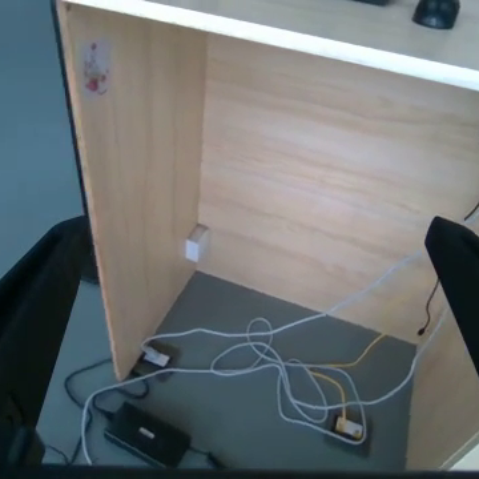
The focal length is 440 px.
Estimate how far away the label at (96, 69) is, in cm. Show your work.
True span: about 7.7 cm
Endpoints: (96, 40), (96, 96)
Apparent span = 96 - 40 = 56 px
Distance from the camera = focal length * true span / apparent span = 440 * 7.7 / 56 = 60.5 cm
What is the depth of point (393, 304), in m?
1.27
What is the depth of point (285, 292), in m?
1.38
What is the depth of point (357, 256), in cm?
120.0
